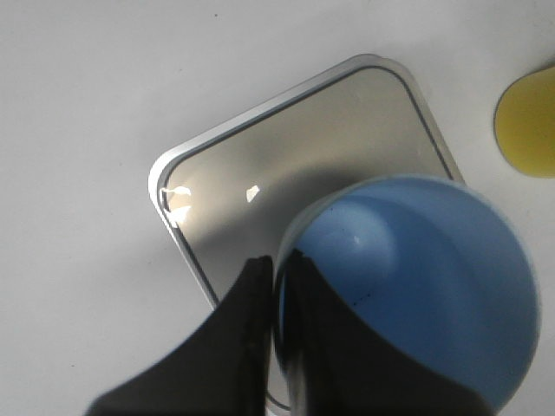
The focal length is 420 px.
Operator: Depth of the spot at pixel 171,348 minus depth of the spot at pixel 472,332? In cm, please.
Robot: 8.4cm
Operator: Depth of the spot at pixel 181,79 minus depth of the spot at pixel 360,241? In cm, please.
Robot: 3.2cm
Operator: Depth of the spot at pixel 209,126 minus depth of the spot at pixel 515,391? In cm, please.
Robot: 10.4cm
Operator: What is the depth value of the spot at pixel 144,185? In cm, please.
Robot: 23.0cm
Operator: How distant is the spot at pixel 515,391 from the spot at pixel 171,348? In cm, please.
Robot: 16.9cm
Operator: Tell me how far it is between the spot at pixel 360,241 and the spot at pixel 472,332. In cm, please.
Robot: 6.3cm
